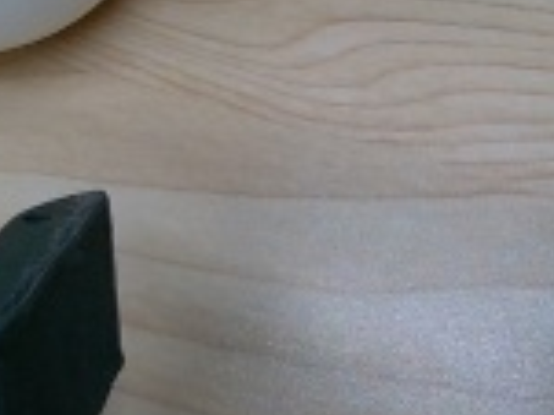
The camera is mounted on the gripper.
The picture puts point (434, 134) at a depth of 13 centimetres.
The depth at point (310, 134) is 14 centimetres.
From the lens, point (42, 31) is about 14 centimetres away.
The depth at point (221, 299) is 12 centimetres.
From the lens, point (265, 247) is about 13 centimetres away.
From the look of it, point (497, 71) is 14 centimetres from the camera.
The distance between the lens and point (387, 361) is 11 centimetres.
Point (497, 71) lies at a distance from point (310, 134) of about 4 centimetres.
